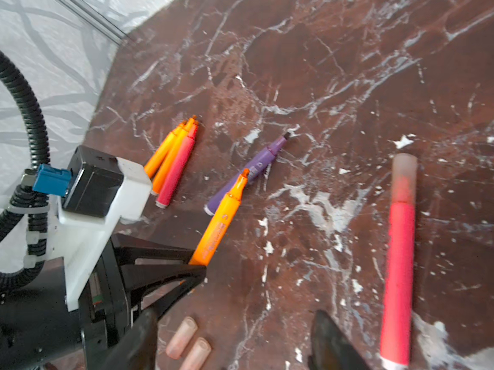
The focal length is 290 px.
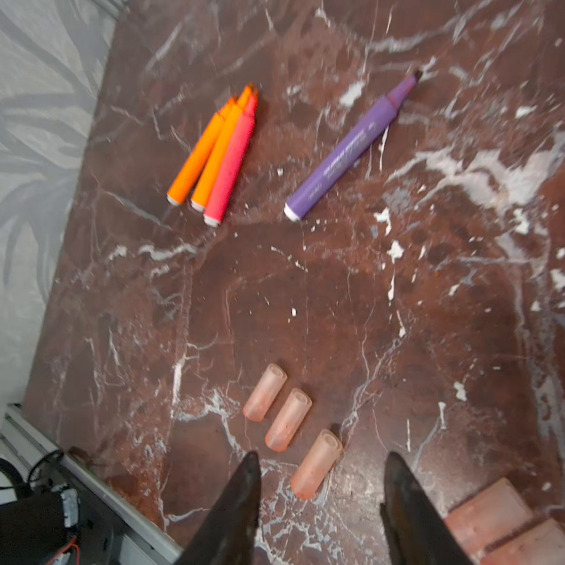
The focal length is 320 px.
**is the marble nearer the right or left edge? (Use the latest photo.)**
Right

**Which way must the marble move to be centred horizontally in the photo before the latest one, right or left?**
Left

